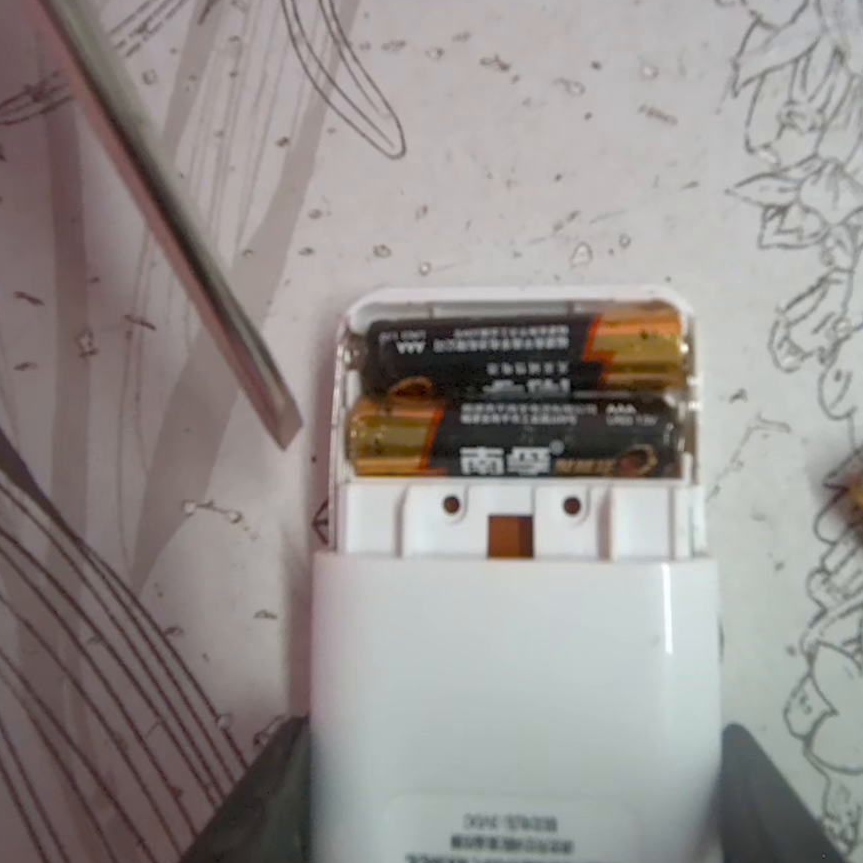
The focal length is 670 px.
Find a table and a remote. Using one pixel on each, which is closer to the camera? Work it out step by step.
Table: pixel (837, 56), depth ≈ 10.4 cm
Remote: pixel (513, 677), depth ≈ 8.3 cm
Comparison: 8.3 < 10.4
Closer to the camera: remote
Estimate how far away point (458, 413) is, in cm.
9.0
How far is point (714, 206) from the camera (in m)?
0.10
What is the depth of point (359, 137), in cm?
10.9
